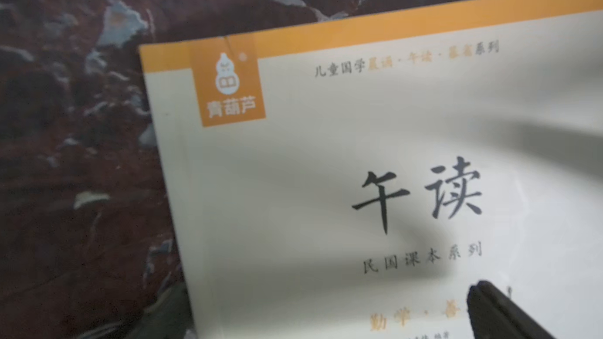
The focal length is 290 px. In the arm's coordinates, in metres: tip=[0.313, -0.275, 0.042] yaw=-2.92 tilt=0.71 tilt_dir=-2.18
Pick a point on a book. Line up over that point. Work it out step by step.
Book: at (399, 156)
Going straight down, the gripper lands at: (311, 278)
Offset right in the image ≈ 0.029 m
Offset up in the image ≈ 0.041 m
Image right, in the arm's axes = (cos(yaw), sin(yaw)) = (cos(-2.92), sin(-2.92)) = (-0.976, -0.220)
Image up, in the arm's axes = (-sin(yaw), cos(yaw)) = (0.220, -0.976)
Move = offset right × image right + offset up × image up = 0.029 × (-0.976, -0.220) + 0.041 × (0.220, -0.976) = (-0.019, -0.046) m
Goal = tip + move = (0.313, -0.275) + (-0.019, -0.046) = (0.294, -0.321) m
Distance to move = √((-0.019)² + (-0.046)²) = 0.050 m
Lined up before the move (within 0.02 m)? 0.050 ≥ 0.02, so no
